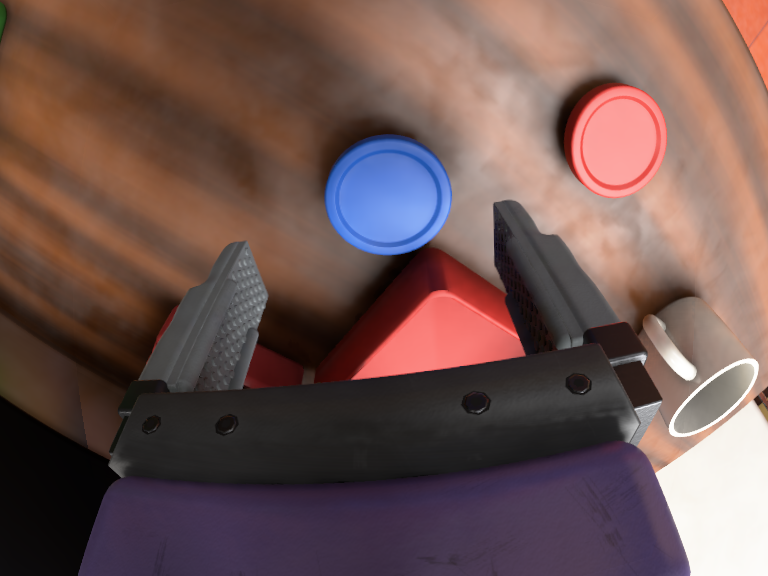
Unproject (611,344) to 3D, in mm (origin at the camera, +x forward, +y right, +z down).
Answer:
(74, 48, 12)

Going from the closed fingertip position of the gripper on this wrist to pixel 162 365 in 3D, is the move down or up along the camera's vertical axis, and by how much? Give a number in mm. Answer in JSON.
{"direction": "down", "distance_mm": 35}

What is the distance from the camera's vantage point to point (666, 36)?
0.464 feet

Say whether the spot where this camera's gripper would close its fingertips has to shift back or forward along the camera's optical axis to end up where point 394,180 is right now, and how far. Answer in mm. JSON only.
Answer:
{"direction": "forward", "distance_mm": 25}

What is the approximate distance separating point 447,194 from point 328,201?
5.6 cm

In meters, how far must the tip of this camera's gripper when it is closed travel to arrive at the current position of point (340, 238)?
0.065

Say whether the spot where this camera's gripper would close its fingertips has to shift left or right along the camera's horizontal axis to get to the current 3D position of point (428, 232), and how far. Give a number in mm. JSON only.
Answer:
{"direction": "right", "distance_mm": 26}

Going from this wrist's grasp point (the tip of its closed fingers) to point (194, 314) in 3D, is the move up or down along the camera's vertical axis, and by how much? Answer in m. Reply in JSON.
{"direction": "down", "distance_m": 0.023}

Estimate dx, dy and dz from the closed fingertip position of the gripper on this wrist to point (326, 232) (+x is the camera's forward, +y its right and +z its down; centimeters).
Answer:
(5.9, -2.7, -1.6)

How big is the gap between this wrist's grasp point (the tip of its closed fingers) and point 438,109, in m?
0.079

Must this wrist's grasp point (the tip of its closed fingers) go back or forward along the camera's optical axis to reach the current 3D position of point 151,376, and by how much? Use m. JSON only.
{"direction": "back", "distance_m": 0.062}

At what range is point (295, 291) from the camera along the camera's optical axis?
0.768 ft

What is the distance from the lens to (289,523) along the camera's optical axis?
4.7 centimetres

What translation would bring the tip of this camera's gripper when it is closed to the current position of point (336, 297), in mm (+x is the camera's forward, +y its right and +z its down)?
(84, -24, 20)

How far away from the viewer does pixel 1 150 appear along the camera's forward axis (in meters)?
0.162

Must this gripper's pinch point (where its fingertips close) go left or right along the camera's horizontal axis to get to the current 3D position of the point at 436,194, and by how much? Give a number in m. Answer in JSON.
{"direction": "right", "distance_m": 0.029}

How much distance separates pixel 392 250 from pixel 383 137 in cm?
5.7

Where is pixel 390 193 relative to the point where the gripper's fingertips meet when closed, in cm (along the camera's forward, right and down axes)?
(2.9, 0.7, -3.0)

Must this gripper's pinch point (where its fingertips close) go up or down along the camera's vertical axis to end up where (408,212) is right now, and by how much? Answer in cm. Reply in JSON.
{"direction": "up", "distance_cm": 2.2}

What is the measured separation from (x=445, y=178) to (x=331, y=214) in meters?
0.056
